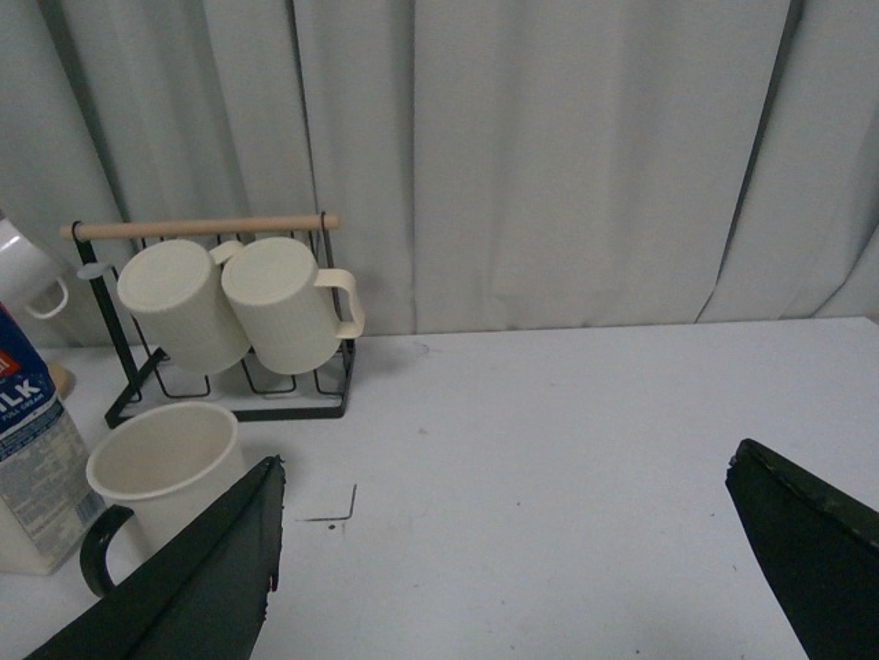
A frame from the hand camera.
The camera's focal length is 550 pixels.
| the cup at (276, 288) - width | 0.09 m. |
